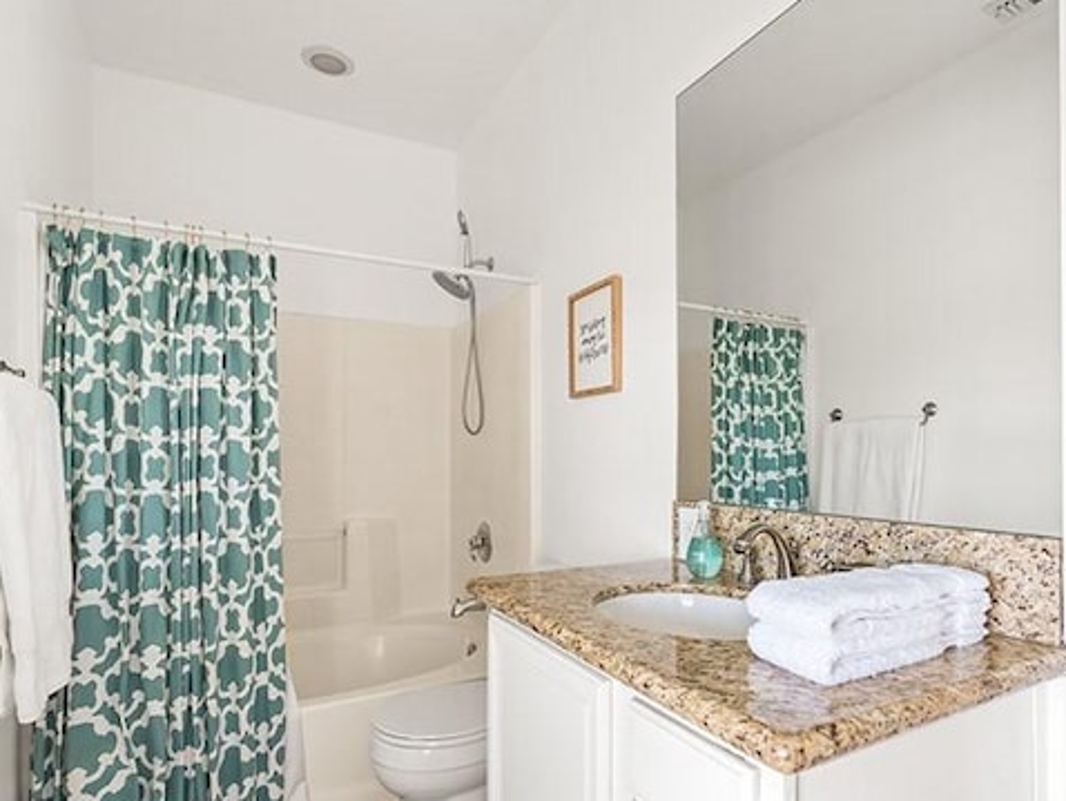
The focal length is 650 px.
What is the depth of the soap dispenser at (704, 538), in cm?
144.0
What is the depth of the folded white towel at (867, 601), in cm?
85.4
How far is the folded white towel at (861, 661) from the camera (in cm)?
82.4
